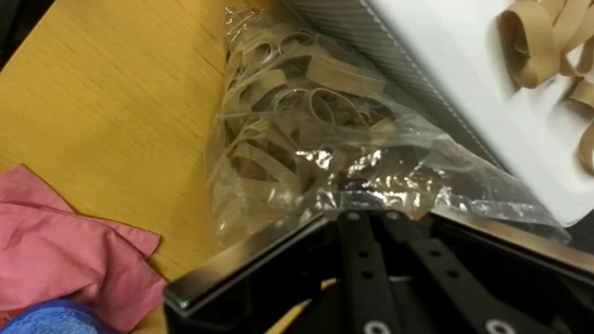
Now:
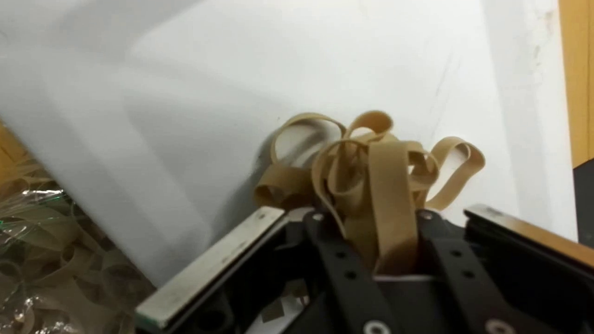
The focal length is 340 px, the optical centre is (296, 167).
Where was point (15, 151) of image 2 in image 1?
[219, 62]
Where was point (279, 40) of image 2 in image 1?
out of view
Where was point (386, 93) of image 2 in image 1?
out of view
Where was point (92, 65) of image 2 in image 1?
out of view
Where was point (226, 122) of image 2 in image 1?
out of view
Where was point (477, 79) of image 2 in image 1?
out of view
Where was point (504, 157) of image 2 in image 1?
out of view
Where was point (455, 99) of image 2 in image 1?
out of view
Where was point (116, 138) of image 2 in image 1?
out of view
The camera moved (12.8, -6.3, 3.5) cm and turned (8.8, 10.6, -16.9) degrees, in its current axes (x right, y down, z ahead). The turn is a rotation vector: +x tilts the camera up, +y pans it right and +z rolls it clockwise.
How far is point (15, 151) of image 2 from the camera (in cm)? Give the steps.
In image 1: (219, 62)
Lens distortion: small
Corrected for the turn = (219, 62) rotated by (-8.8, -10.6, 16.9) degrees = (182, 85)
Parallax in x = 182 - 15 = 167 px
Pixels from centre = 182 - 296 = -114 px
Depth = (focal length * move right - pixels from centre * move ahead) / parallax = (340 * 12.8 - (-114) * 3.5) / 167 = (4352 - (-399)) / 167 = 4751 / 167 = 28.4 cm
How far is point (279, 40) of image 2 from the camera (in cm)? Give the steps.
In image 1: out of view, so can't triangulate
Estimated depth: about 16.3 cm
